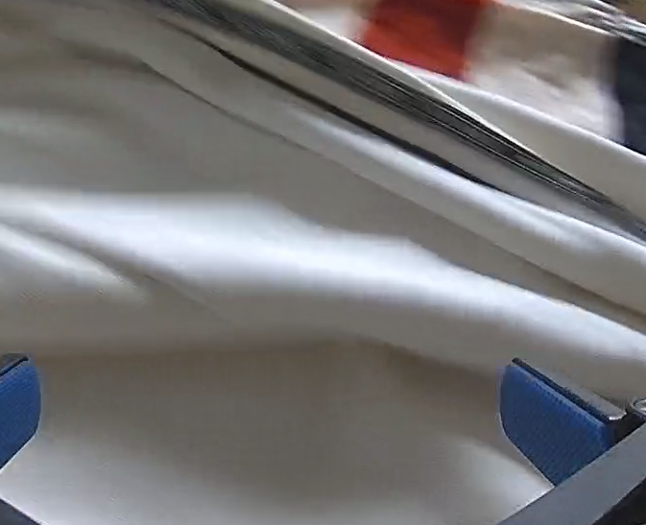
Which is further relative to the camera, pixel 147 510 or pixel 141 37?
pixel 141 37

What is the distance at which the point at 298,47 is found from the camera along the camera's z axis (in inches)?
13.64

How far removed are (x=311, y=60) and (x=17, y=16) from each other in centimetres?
16.3

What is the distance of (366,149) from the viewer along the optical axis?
334 mm

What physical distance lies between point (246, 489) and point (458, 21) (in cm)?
44.7

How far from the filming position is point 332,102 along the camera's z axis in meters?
0.357

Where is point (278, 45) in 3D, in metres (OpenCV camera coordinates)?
(-0.022, -0.108, 0.346)

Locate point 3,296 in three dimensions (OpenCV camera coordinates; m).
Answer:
(-0.110, 0.013, 0.231)

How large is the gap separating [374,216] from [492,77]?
0.854 ft

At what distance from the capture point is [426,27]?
1.801ft

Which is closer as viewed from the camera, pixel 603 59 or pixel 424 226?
pixel 424 226

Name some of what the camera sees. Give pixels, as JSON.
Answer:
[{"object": "white garment", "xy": [93, 252]}]

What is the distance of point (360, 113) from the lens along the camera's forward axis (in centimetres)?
35.6

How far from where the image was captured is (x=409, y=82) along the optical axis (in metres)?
0.352

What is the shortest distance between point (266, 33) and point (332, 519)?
232mm

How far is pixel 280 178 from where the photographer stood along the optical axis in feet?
1.085

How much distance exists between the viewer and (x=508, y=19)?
57.3cm
